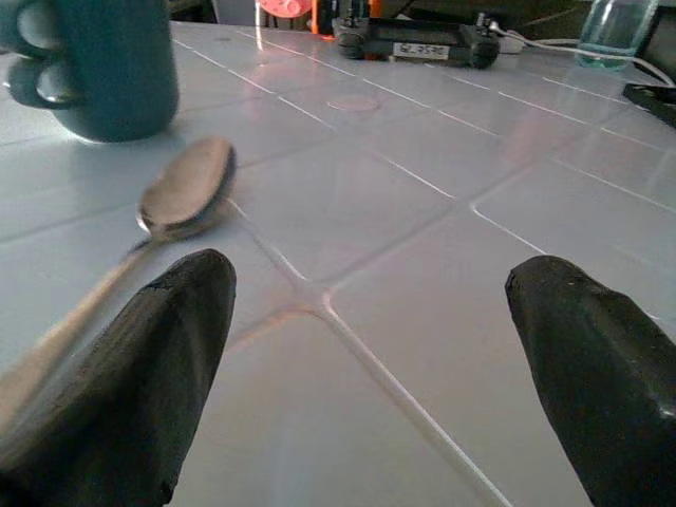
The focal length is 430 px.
Input: Distance between the spoon at (185, 194) and the spot at (521, 268) please
In mm, please. Roughly is fine. Format: JSON
Output: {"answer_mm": 159}
Input: Along the viewing direction, how far away is the spoon at (185, 194)? In mm, please. Roughly is fine. Format: JSON
Output: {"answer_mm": 204}
Input: Distance of the spot at (357, 466) from the lens? In mm, please. Roughly is fine. Format: JSON
Output: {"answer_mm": 111}
Input: is the camera less than 160 mm away from the spot at (203, 318)
Format: JSON
Output: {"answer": true}
Input: What's the z-distance of the spot at (521, 268) from the camera? In mm, please. Roughly is fine. Format: JSON
Output: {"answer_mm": 98}
Input: Camera-to-spot at (424, 76) range? In mm, please. Roughly is fine. Format: JSON
Output: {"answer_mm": 467}
Input: How far would I have to move to get from the spot at (325, 298) to the spot at (357, 466) in a straight line? In mm, please. Roughly is fine. Format: JSON
Output: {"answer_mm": 65}
Input: Is the spot at (194, 351) less than 40 mm away from where the picture was taken? Format: JSON
Output: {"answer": false}
